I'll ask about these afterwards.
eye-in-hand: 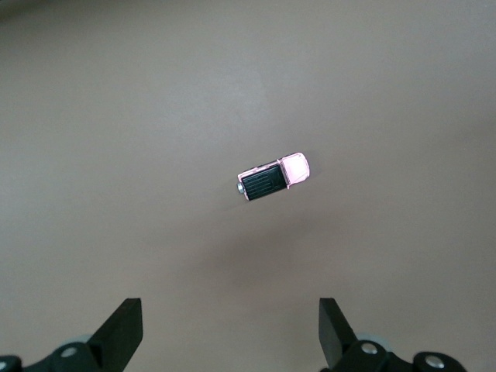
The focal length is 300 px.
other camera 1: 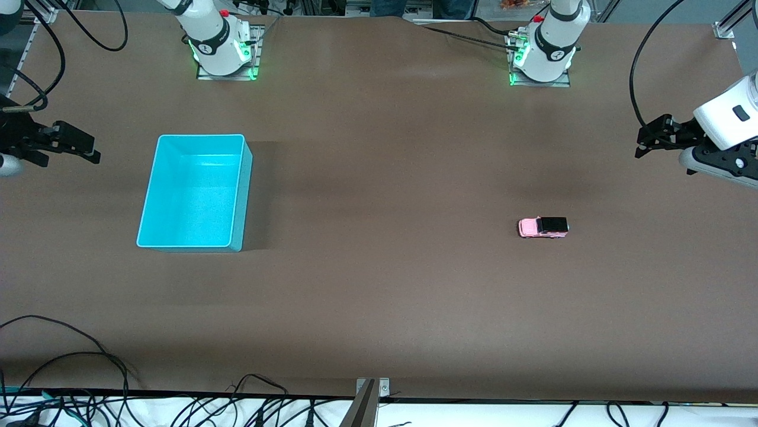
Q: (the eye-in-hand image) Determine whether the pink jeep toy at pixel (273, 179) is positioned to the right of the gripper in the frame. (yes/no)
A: Yes
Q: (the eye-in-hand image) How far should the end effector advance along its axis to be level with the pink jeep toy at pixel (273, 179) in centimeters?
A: 37.1
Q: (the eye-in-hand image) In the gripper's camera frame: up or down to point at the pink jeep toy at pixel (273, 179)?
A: up
